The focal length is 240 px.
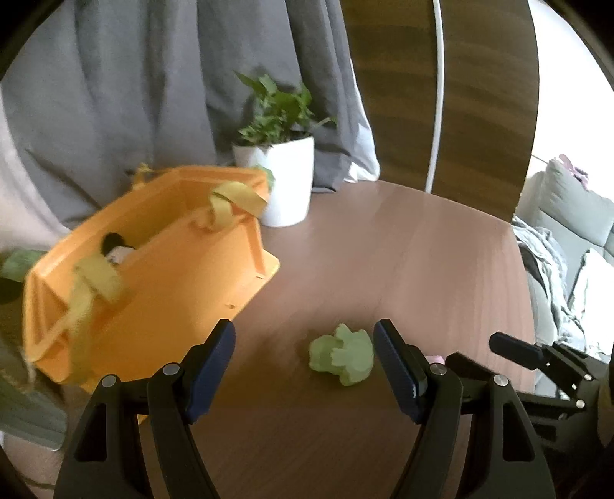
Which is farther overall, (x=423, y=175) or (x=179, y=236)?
(x=423, y=175)

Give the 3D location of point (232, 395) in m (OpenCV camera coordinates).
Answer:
(-0.070, 0.131, 0.196)

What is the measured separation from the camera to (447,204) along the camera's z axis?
0.488 m

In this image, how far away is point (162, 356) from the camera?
0.187 meters

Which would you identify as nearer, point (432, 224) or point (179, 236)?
point (179, 236)

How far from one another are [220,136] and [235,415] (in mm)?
489

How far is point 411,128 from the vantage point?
46.4 cm

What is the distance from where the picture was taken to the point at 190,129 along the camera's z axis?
0.302 meters

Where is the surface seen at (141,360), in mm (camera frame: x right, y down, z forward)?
(-147, 90, 162)

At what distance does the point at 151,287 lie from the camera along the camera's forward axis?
0.158 m

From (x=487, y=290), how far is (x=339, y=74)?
0.472 metres

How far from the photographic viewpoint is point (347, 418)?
0.177m

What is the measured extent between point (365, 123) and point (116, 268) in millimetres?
598

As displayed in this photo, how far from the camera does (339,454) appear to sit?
5.89 inches

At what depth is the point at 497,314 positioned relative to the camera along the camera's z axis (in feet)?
0.793

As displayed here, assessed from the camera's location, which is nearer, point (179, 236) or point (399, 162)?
point (179, 236)

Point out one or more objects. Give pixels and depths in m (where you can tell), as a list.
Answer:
- green soft toy (342, 359): 0.189 m
- grey curtain (153, 76)
- green plant (276, 118): 0.276 m
- orange basket (161, 284): 0.168 m

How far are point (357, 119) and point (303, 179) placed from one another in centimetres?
25.4
